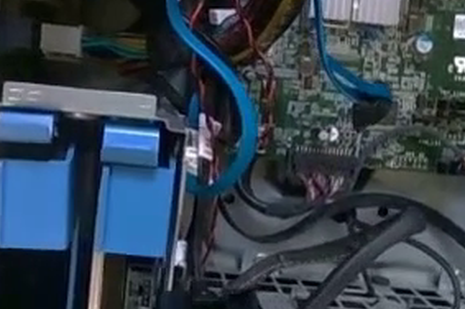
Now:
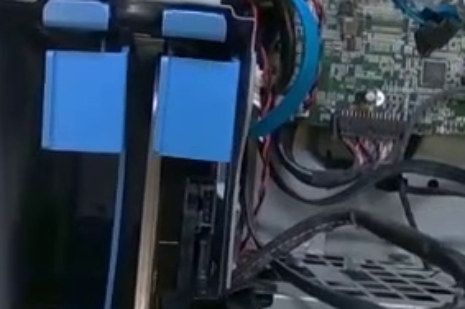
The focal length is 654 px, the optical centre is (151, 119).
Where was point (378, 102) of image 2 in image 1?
[332, 138]
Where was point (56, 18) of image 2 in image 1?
[3, 135]
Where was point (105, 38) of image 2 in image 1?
[52, 144]
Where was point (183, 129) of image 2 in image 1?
[120, 230]
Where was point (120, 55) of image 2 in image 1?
[64, 161]
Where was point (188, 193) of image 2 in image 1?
[129, 280]
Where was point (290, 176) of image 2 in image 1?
[247, 209]
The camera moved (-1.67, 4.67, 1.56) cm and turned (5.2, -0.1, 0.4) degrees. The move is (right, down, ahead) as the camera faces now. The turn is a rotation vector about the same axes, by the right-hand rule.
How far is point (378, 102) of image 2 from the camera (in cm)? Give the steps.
Match in image 1: (332, 138)
Lens distortion: small
Without the rotation = (332, 138) rotated by (-5.2, 0.1, -0.4) degrees = (335, 196)
Disparity in y = 196 − 102 = 94 px
Pixels from centre = 196 − 119 = 77 px
Depth = (focal length × move down − pixels from centre × move ahead) / disparity = (654 × 4.67 − 77 × 1.56) / 94 = (3054.18 − 120.12) / 94 = 2934.06 / 94 = 31.2 cm
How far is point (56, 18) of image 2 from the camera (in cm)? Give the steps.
Match in image 1: (3, 135)
Lens distortion: small
Without the rotation = (3, 135) rotated by (-5.2, 0.1, -0.4) degrees = (4, 196)
Disparity in y = 196 − 18 = 178 px
Pixels from centre = 196 − 119 = 77 px
Depth = (focal length × move down − pixels from centre × move ahead) / disparity = (654 × 4.67 − 77 × 1.56) / 178 = (3054.18 − 120.12) / 178 = 2934.06 / 178 = 16.5 cm
